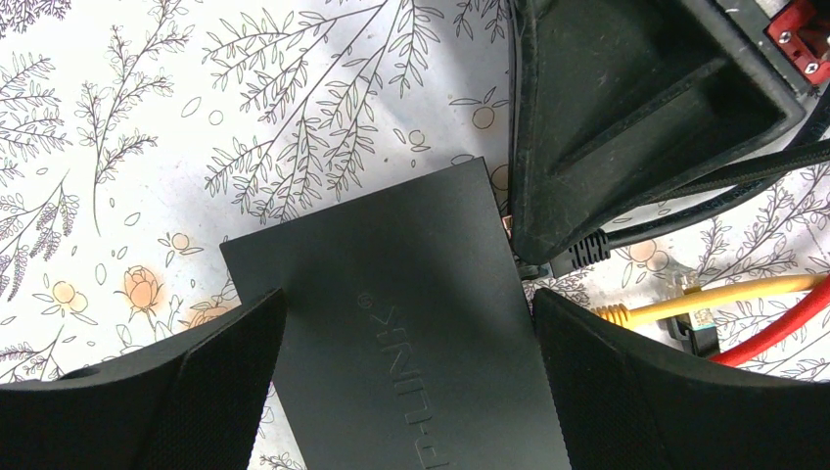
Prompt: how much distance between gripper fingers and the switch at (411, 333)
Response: 1.5 centimetres

